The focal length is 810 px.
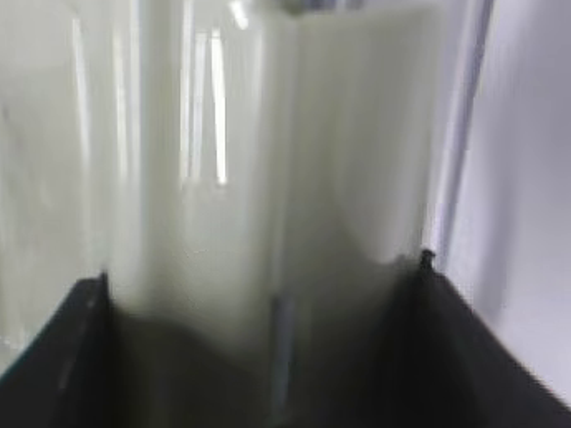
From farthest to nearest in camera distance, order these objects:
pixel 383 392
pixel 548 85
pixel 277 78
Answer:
pixel 548 85, pixel 383 392, pixel 277 78

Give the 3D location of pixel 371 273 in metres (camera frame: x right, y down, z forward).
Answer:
(0.010, 0.007, 0.096)

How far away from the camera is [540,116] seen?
287mm

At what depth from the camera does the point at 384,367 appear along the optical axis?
0.350 feet

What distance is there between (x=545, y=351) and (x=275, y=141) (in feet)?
0.727

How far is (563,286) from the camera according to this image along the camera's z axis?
27.7 cm

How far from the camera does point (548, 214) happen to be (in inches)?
11.14

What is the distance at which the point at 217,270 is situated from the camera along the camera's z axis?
9.2cm

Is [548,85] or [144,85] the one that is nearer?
[144,85]

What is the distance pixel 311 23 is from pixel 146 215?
3.2 cm

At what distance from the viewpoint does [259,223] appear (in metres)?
0.088

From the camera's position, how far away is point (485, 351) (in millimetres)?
94

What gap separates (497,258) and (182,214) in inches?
8.75

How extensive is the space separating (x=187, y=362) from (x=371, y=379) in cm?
2.3

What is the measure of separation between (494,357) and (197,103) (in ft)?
0.142

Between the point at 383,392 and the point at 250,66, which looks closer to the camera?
the point at 250,66

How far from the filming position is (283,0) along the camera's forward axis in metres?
0.079

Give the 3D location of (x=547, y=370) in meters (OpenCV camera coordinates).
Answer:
(0.087, 0.052, 0.279)

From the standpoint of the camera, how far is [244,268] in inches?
3.56

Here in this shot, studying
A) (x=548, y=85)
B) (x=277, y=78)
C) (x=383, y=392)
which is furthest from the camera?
(x=548, y=85)

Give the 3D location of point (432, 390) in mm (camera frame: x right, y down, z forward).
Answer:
(16, 19, 92)

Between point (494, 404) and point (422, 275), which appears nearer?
point (494, 404)
